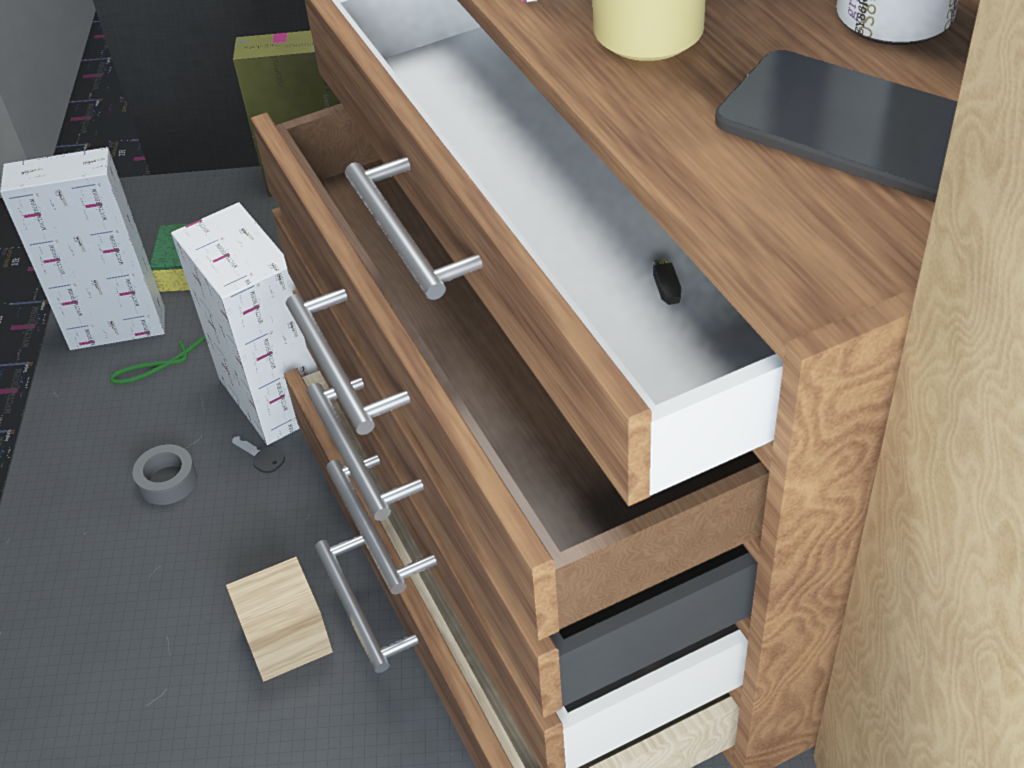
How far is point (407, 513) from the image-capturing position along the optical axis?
91.3 centimetres

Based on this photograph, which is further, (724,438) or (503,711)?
(503,711)

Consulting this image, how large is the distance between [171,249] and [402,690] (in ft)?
1.69

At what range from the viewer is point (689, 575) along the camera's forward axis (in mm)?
802

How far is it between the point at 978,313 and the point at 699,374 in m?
0.20

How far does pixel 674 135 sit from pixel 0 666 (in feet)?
2.12

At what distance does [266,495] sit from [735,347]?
51.1cm

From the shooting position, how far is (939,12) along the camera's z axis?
0.73m

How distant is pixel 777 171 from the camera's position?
68.1cm

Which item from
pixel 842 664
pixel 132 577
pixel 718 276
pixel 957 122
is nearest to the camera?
pixel 957 122

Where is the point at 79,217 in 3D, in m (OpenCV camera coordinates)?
(-0.361, -0.139, 1.113)

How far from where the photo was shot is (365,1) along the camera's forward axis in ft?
2.87

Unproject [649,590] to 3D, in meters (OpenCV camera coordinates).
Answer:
(0.082, 0.123, 0.796)

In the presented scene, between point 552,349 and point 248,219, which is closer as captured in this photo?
point 552,349

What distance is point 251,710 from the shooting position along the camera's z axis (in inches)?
37.69

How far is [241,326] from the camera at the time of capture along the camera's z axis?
102.7 cm

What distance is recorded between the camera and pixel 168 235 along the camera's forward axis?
1.27m

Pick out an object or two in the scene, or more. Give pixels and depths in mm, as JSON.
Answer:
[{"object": "box", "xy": [246, 314], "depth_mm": 1023}]
